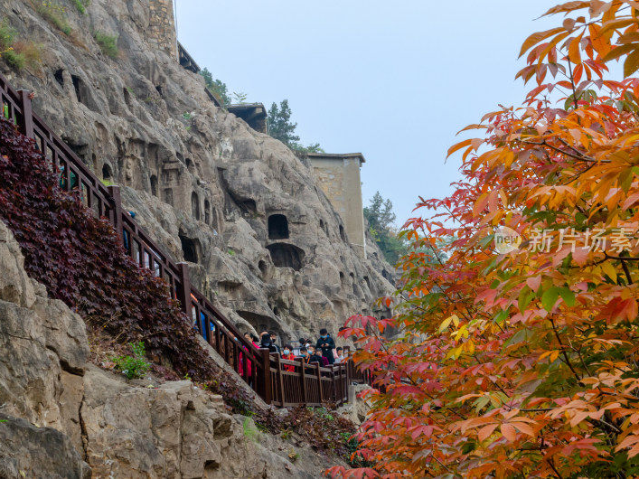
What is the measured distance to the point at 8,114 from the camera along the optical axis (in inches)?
344

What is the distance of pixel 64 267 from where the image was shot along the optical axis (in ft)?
26.1

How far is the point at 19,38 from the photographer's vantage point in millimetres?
21950

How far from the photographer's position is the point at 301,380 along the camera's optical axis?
12807mm

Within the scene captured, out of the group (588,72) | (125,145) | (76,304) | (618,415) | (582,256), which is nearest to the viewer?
(582,256)

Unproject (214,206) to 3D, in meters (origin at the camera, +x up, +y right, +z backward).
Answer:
(1.64, -5.21, -32.90)

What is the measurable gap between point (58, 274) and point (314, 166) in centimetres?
4380

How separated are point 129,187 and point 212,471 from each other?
1846 centimetres

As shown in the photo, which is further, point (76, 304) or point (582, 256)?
point (76, 304)

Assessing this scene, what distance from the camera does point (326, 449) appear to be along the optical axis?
37.5 ft

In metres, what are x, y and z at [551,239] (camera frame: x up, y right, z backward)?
(0.00, 1.06, -3.00)

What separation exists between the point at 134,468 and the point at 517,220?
13.7ft

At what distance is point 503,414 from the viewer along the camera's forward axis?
2.80 meters

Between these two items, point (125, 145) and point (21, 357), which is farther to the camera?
point (125, 145)

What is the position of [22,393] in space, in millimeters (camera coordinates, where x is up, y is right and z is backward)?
(-1141, -2201, -4931)

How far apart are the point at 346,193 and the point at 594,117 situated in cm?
4776

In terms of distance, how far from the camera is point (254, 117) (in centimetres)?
5243

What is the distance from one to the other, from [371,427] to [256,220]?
31022 millimetres

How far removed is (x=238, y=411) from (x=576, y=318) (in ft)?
23.6

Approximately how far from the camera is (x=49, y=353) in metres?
5.58

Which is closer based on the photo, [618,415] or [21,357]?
[618,415]

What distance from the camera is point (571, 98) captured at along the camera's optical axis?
424 cm

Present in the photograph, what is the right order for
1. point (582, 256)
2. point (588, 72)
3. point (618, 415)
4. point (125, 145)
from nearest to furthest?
point (582, 256) < point (618, 415) < point (588, 72) < point (125, 145)
